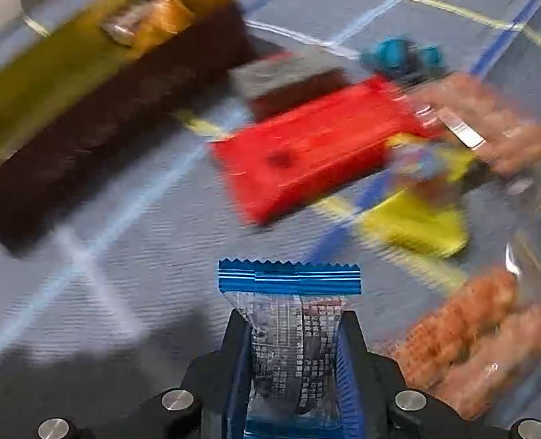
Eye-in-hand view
Distance of the spot at (179, 298) from the lens? (Unit: mm) Digits only.
187
Please determine how far apart the spot at (66, 2) and the tin near (101, 138) are. (Unit: mm) Digits only.
490
The spot at (418, 112) vs the spot at (255, 288), which is nearer the lens?
spot at (255, 288)
